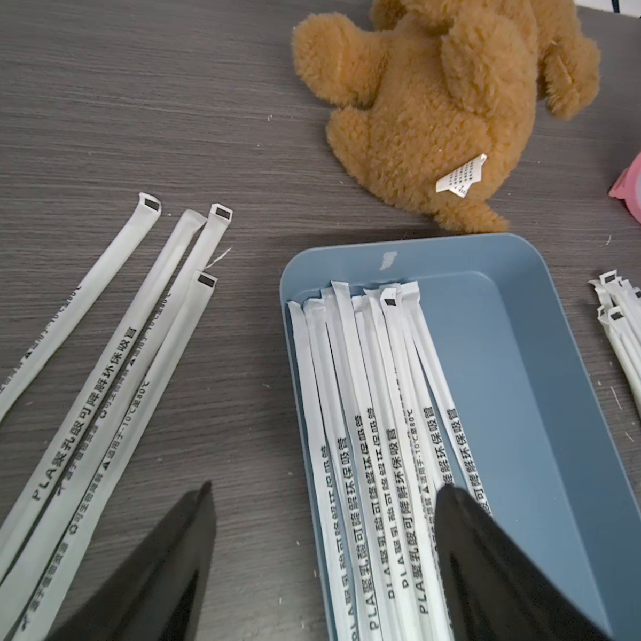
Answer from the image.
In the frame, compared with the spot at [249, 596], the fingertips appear higher.
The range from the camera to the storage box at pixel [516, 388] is 24.9 cm.
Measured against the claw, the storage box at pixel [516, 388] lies right.
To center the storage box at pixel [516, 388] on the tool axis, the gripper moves 13.9 cm right and 7.0 cm down.
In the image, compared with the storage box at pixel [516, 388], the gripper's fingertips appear lower.
